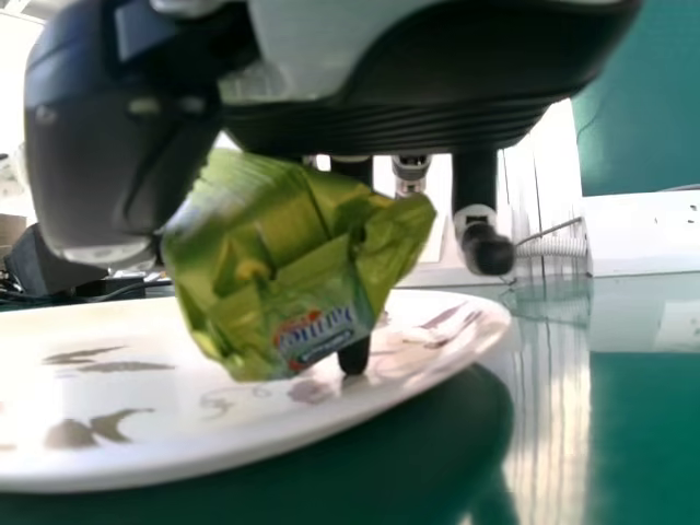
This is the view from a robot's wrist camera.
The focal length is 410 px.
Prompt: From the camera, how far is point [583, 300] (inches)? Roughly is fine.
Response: ~11 in

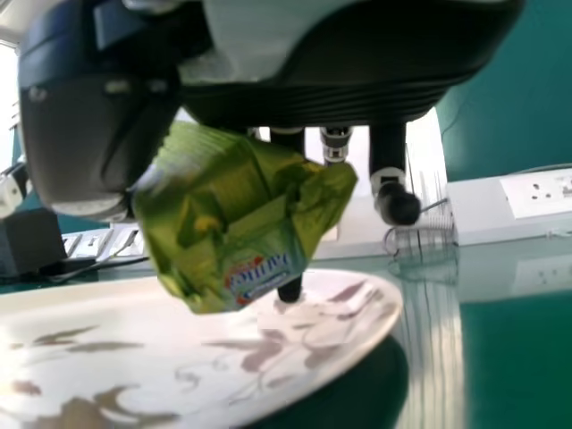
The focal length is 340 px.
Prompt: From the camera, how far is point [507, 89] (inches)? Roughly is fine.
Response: ~19 in

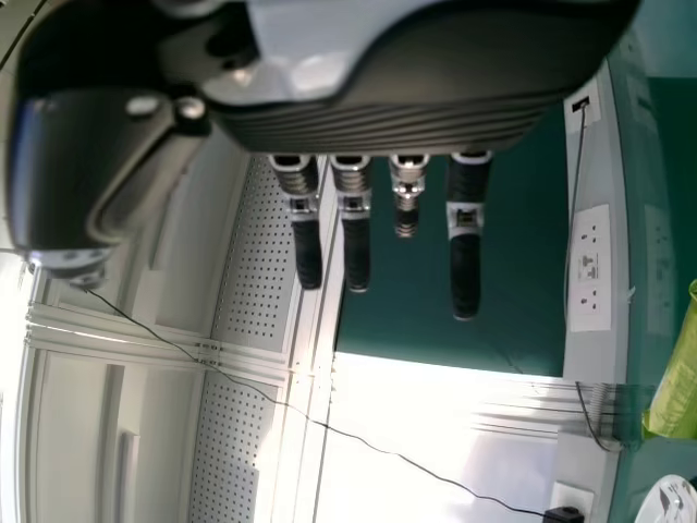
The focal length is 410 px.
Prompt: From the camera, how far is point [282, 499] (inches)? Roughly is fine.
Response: ~32 in

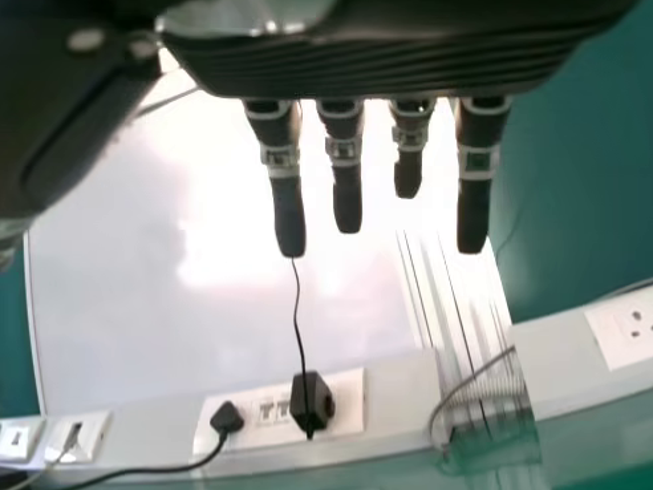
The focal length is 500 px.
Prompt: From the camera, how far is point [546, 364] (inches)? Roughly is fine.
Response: ~19 in

